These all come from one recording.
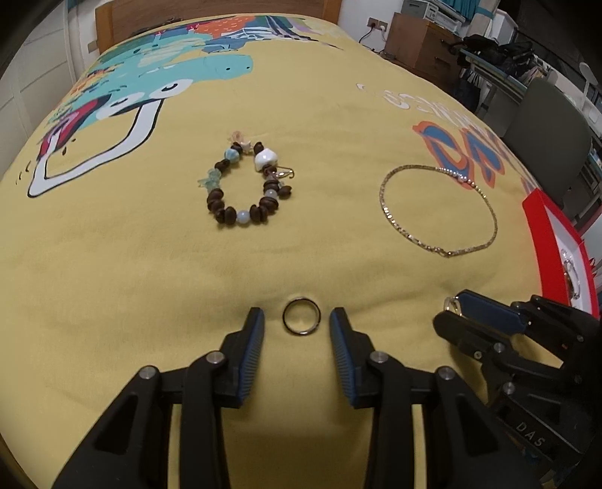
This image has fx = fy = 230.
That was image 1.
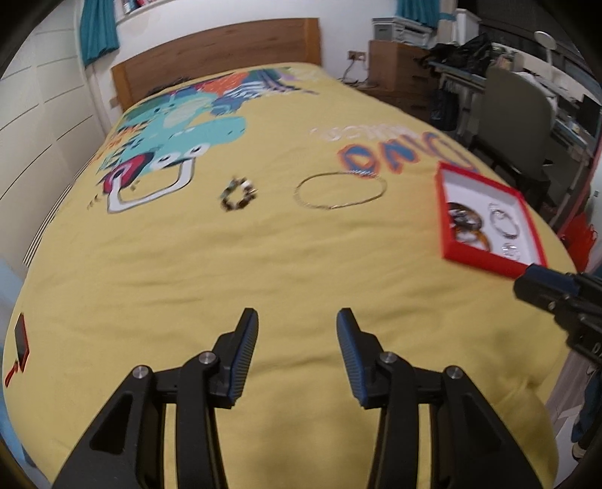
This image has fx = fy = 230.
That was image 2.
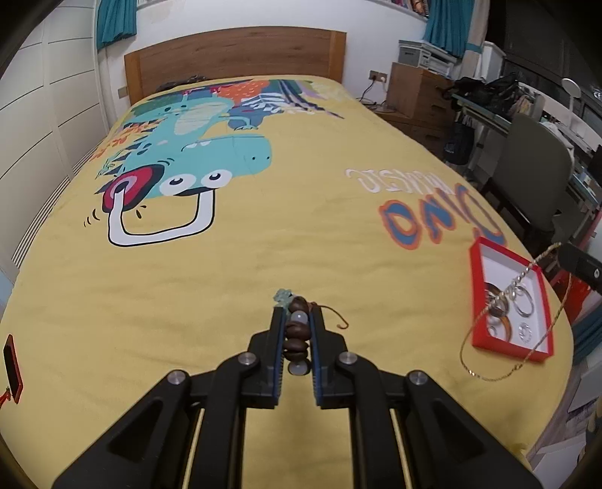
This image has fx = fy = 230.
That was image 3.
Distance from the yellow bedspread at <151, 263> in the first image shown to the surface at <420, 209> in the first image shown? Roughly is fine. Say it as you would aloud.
Eighteen centimetres.
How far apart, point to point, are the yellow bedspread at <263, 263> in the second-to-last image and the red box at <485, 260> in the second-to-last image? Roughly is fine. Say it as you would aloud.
Thirty centimetres.
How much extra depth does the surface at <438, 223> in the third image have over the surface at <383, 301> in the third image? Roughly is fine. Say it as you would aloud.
Eleven centimetres.
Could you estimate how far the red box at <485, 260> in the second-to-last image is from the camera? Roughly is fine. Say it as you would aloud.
Twenty-four centimetres.
